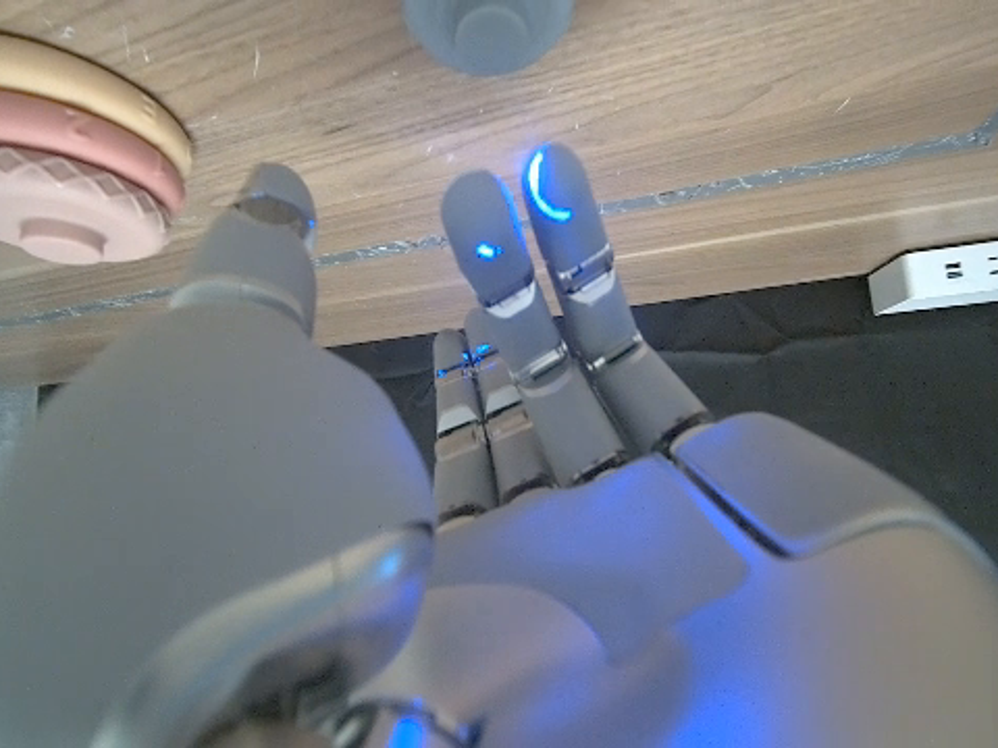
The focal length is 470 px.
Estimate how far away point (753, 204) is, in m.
0.343
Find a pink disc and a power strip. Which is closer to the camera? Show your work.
Pink disc: pixel (34, 198), depth ≈ 17.8 cm
Power strip: pixel (994, 271), depth ≈ 44.5 cm
Compare the depths: 17.8 < 44.5
Closer: pink disc
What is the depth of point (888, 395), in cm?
50.6
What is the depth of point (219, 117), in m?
0.219
